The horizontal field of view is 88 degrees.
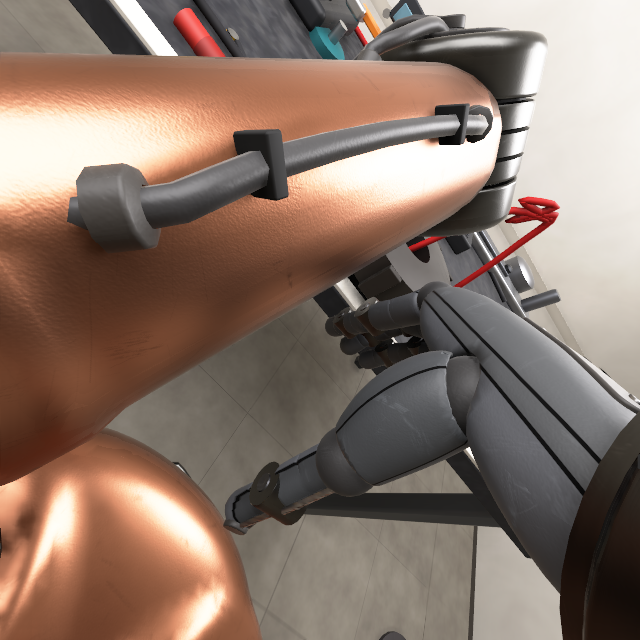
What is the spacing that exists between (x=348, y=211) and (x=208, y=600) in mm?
282

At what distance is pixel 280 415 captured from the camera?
1397 millimetres

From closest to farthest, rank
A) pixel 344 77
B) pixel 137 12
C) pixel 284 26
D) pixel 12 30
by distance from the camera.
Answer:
pixel 344 77 < pixel 137 12 < pixel 284 26 < pixel 12 30

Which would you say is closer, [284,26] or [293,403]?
[284,26]

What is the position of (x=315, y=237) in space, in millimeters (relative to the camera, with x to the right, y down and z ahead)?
(-1, -21, 85)

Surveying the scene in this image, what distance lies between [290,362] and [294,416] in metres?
0.24

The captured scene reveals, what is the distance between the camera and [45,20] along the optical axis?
1255 millimetres

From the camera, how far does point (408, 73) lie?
0.366ft

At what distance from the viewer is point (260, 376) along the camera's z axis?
54.84 inches

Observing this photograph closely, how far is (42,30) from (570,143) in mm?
2095

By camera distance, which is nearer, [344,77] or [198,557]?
[344,77]

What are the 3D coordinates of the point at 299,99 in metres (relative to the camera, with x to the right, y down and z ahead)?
(-0.005, -0.051, 0.077)

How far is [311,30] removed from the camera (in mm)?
771

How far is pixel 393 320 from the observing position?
136 millimetres

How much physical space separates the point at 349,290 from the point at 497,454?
467mm

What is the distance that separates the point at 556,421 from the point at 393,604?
6.283ft

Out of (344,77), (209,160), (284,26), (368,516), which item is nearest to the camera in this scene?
(209,160)

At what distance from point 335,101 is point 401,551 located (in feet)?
6.51

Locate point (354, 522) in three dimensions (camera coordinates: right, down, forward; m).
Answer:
(0.154, 0.902, 1.482)

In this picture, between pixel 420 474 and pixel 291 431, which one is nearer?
pixel 291 431

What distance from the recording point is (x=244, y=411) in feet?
4.22

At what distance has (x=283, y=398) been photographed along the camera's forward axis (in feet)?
4.72

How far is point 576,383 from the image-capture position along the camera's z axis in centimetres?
6.1
